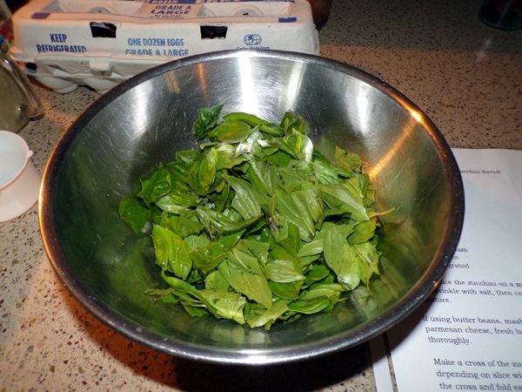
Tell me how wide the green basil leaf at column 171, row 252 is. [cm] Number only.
2.5

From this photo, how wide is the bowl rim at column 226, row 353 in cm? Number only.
25.3

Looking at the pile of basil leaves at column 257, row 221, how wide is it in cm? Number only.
19.5

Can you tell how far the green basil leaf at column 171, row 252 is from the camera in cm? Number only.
39.7

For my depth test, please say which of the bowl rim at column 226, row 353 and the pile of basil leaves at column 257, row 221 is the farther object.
pile of basil leaves

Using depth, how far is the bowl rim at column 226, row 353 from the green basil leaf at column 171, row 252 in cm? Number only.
11.1

